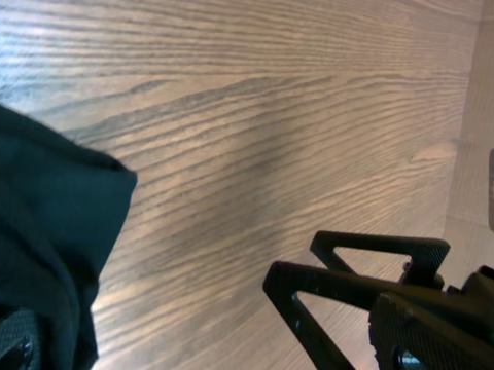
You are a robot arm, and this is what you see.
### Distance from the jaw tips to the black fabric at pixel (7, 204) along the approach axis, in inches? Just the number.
2.4

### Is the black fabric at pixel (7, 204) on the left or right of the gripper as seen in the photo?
left

